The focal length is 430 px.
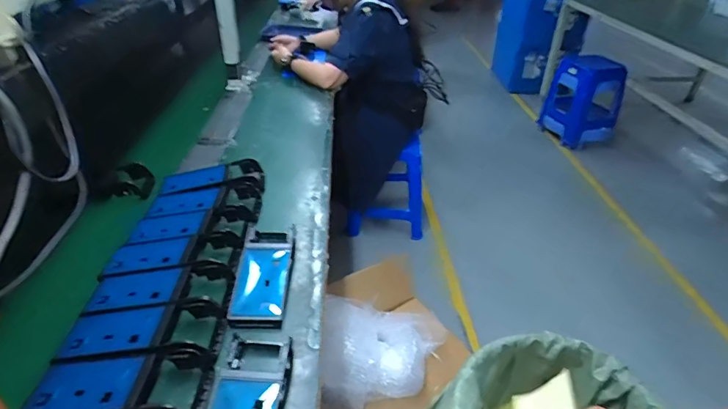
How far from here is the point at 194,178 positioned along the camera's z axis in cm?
91.9

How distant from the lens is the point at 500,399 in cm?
105.5

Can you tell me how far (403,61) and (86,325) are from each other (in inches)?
51.33

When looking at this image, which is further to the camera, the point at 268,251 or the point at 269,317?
the point at 268,251

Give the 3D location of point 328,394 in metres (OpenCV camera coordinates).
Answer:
(-0.082, 0.437, 0.989)

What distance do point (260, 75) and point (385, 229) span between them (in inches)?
34.84

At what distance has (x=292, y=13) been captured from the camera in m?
2.554

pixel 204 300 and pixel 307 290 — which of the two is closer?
pixel 204 300

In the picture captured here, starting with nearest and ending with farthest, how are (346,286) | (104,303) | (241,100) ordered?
(104,303), (346,286), (241,100)

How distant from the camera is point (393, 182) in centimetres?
205.7

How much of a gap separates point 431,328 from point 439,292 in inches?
31.75

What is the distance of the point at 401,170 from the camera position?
6.569ft

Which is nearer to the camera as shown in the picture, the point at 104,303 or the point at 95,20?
the point at 104,303

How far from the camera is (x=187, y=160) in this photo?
1.055 meters

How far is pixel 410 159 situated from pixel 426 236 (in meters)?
0.362

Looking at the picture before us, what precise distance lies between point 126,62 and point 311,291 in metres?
1.049

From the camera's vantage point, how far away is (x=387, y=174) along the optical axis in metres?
2.036

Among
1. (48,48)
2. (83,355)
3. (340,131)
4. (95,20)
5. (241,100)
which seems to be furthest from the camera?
(95,20)

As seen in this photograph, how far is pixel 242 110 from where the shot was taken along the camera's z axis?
1307 millimetres

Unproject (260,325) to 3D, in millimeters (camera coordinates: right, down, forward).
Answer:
(-151, 175, 626)

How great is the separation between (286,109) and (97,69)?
0.558m

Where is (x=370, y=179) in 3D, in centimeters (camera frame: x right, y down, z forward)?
(2.9, -11.6, 203.9)

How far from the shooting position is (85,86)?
1.253 metres
